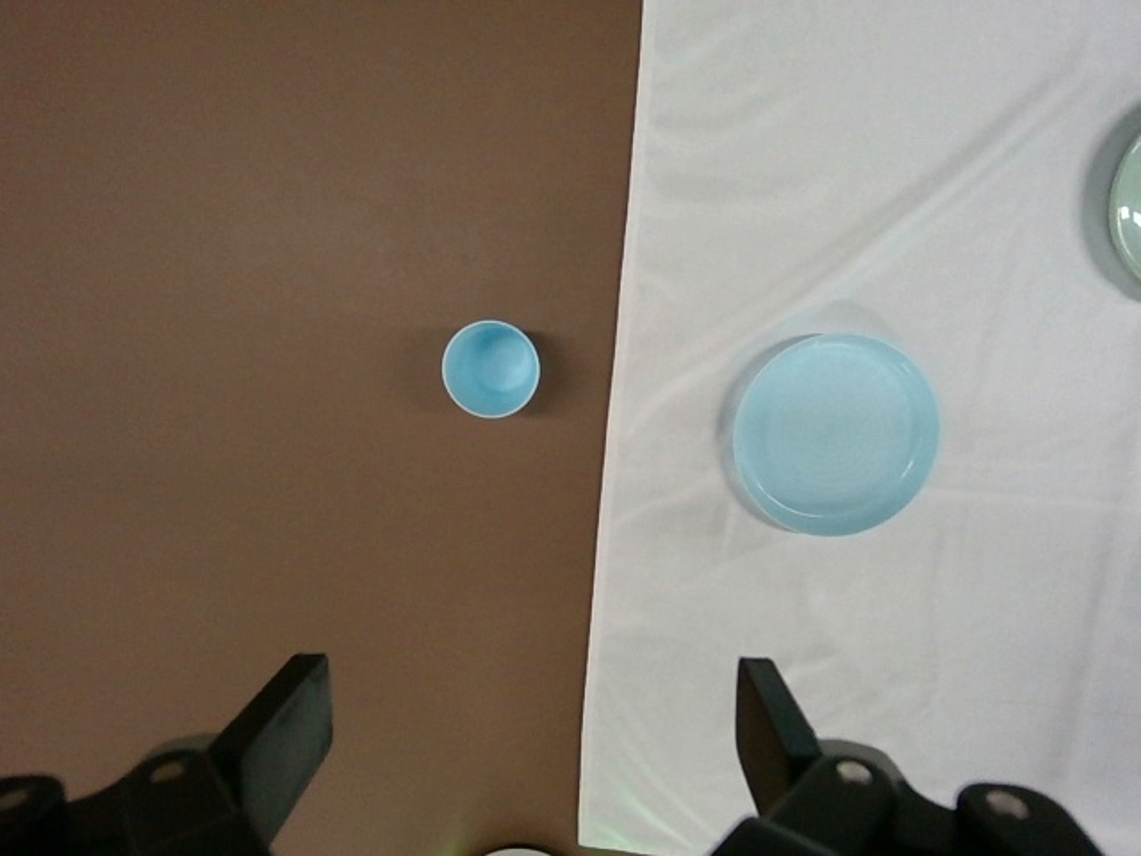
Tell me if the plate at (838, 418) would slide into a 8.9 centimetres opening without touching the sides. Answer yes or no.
no
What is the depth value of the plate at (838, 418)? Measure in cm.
62.4
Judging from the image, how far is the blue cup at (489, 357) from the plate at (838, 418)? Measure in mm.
320
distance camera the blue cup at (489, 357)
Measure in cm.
61.9
